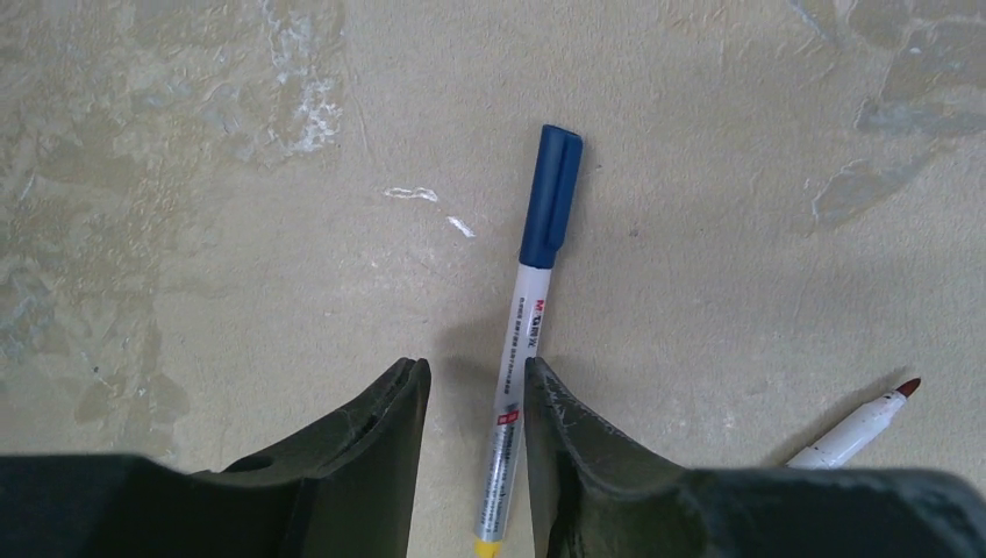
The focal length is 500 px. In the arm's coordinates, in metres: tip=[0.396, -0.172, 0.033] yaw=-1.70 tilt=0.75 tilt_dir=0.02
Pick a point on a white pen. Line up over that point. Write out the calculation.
White pen: at (854, 433)
Spot straight below the gripper: (484, 352)
Offset right in the picture ≈ 0.112 m
Offset up in the picture ≈ -0.020 m
Picture right, in the arm's axes = (cos(yaw), sin(yaw)) = (cos(-1.70), sin(-1.70)) = (-0.129, -0.992)
Picture up, in the arm's axes = (-sin(yaw), cos(yaw)) = (0.992, -0.129)
Move = offset right × picture right + offset up × picture up = 0.112 × (-0.129, -0.992) + (-0.020) × (0.992, -0.129) = (-0.034, -0.109) m
Goal = tip + move = (0.396, -0.172) + (-0.034, -0.109) = (0.362, -0.281) m
Distance to move = √((-0.034)² + (-0.109)²) = 0.114 m
Lined up before moving (within 0.02 m)? 0.114 ≥ 0.02, so no
